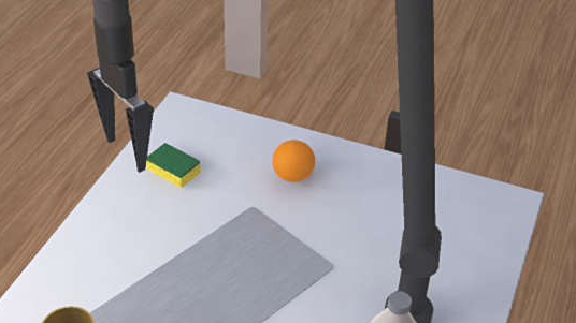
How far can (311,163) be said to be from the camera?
1.643 metres

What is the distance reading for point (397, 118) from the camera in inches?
108.50

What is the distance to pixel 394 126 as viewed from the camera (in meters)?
2.776

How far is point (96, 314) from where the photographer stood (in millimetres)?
1428

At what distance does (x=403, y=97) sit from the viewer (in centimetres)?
114.7

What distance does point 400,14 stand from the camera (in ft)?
3.517

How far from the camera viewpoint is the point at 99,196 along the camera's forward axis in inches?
64.27

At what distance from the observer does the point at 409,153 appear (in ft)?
3.932

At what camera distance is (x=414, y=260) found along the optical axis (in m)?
1.309
